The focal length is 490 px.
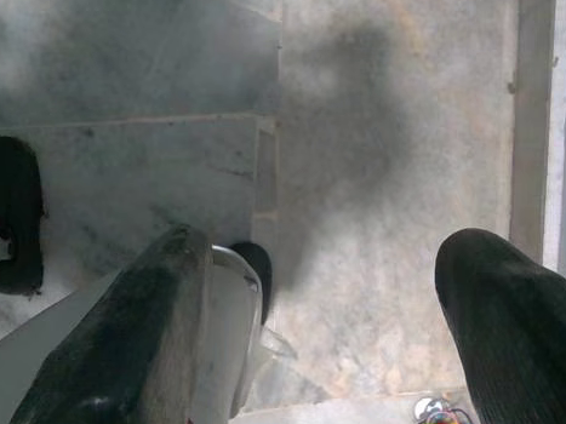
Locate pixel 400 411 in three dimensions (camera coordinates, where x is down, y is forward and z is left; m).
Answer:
(0.260, 0.634, -0.153)

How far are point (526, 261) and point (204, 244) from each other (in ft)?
0.191

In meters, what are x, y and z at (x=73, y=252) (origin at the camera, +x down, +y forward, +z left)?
(0.052, 0.625, 0.270)

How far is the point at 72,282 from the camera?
62.9cm

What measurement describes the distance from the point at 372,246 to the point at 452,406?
0.771ft

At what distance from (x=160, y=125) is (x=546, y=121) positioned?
0.447 meters

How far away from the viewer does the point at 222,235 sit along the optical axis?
620 millimetres

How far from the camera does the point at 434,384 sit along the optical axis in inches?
24.81

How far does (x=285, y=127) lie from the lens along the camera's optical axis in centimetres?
60.9

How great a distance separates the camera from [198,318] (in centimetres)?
8.6

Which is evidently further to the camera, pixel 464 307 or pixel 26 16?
pixel 26 16

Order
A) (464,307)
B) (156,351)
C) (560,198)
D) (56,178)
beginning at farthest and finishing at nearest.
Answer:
(56,178) → (560,198) → (464,307) → (156,351)

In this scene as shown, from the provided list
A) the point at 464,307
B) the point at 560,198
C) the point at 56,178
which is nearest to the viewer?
the point at 464,307

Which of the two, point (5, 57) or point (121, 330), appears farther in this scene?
point (5, 57)

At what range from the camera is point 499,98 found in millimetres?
602

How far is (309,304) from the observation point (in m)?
0.626

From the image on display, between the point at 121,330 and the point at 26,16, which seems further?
the point at 26,16

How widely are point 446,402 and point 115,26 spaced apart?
0.634 metres

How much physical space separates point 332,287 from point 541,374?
0.567 metres

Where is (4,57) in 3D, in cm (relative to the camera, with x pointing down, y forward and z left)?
(-19.2, 60.5, 34.6)

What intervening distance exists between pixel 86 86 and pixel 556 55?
0.540 meters

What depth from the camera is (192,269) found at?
3.18 inches

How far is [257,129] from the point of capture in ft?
2.000
